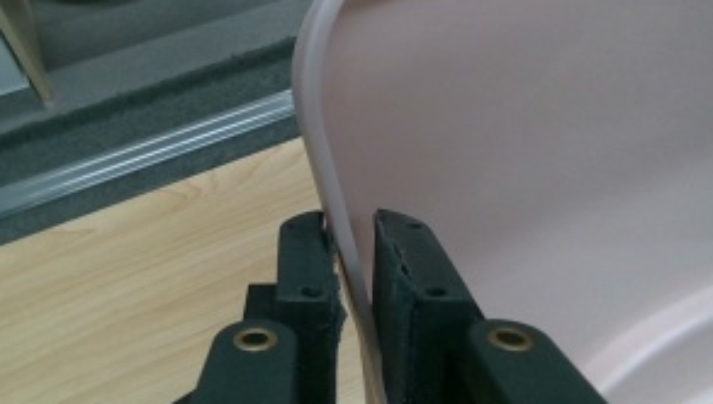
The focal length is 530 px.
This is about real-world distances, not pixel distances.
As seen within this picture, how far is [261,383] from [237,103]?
1.336m

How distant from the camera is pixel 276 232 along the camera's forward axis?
0.368 metres

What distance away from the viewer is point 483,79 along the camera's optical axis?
0.153m

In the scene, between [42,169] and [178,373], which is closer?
[178,373]

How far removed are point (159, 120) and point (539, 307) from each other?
1266 millimetres

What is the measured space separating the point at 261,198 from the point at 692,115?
268 millimetres

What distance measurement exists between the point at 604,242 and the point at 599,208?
13 mm

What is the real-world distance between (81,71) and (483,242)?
4.995 ft

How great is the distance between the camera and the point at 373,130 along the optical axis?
13.5 cm

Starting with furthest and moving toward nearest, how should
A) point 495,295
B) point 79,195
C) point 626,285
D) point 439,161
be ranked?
point 79,195, point 626,285, point 495,295, point 439,161

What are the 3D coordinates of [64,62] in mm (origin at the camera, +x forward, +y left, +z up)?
(1432, 831, 400)

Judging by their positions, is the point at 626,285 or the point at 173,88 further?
the point at 173,88

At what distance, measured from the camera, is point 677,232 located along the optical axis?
0.669ft

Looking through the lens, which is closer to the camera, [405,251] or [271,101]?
[405,251]

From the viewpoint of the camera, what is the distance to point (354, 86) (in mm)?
127

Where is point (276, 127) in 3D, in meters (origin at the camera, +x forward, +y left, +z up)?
(1.294, 0.200, 0.181)

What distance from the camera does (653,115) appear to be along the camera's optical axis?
19.0cm

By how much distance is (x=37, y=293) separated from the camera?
331 mm

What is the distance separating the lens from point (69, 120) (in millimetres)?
1290

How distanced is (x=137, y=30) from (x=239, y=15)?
306 mm

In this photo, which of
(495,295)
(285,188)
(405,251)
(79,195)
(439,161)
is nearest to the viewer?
(405,251)

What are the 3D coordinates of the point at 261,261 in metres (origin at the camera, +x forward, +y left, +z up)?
(0.353, 0.065, -0.041)

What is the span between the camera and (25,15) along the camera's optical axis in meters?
1.441
